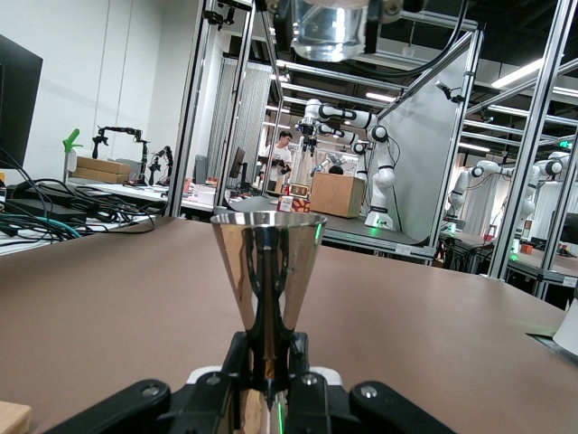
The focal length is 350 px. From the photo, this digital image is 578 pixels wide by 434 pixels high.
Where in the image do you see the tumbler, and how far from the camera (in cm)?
[330,28], 28.8 cm

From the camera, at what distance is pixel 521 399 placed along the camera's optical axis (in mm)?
411

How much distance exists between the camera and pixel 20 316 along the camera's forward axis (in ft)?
1.26

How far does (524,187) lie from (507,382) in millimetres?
967

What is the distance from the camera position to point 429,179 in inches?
84.11

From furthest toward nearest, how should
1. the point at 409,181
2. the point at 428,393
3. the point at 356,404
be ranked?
1. the point at 409,181
2. the point at 428,393
3. the point at 356,404

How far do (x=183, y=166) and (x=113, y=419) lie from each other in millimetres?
1206

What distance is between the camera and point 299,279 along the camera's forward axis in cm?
12.9

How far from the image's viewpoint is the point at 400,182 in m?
2.68

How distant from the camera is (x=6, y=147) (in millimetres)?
893

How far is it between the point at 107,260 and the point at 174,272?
124 mm

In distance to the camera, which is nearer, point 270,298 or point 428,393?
point 270,298

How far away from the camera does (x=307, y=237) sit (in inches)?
4.85

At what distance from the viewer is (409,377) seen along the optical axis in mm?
412

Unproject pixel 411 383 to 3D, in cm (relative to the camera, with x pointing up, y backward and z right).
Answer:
(-18.7, -39.9, 13.7)

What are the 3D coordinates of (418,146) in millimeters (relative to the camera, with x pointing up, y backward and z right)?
(527, -2469, 896)

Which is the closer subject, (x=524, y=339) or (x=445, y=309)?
(x=524, y=339)

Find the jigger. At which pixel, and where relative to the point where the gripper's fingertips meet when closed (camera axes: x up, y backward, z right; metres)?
(269,271), offset (0.044, 0.042, 0.002)

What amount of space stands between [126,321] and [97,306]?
2.31 inches
